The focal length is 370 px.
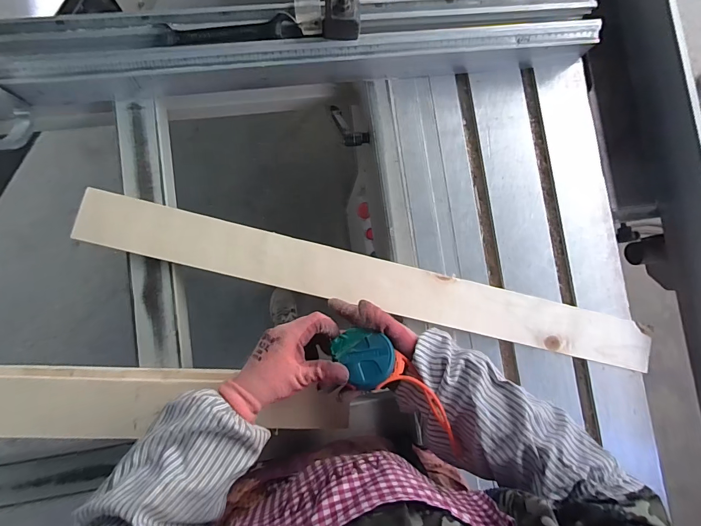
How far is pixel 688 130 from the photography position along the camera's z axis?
511mm

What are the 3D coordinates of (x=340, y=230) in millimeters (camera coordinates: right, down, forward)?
(-36, -118, 1351)

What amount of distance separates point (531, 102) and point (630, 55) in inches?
6.83

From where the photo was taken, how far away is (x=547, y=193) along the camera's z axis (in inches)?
22.36

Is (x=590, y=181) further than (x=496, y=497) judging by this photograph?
Yes

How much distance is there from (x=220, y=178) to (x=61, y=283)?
70.7cm

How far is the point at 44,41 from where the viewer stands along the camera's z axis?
0.46m

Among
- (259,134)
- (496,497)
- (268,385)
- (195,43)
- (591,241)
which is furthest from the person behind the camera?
(259,134)

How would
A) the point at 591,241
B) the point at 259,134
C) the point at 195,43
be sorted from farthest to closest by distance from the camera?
the point at 259,134
the point at 591,241
the point at 195,43

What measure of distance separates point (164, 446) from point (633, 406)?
61.6 cm

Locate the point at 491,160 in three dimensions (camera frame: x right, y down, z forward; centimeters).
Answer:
(21.4, -15.5, 55.8)

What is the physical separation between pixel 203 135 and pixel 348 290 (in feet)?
3.08

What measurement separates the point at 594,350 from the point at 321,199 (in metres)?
1.00

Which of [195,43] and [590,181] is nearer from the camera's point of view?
[195,43]

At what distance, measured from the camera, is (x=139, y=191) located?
0.51 meters

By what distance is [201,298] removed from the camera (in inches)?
48.69

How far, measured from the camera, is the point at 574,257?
554 millimetres

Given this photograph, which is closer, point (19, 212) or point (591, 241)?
point (591, 241)

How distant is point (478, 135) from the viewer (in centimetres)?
56.5

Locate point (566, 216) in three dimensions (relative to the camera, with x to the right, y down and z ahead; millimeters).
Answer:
(330, -72, 564)

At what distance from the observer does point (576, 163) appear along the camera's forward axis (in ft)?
1.85

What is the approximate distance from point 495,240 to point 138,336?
520 mm

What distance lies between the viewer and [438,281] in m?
0.52
